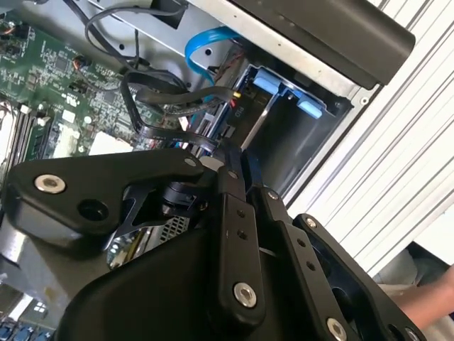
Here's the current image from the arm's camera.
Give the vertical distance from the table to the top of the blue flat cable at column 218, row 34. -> 0.156 m.
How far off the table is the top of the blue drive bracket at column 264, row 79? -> 0.157 m.
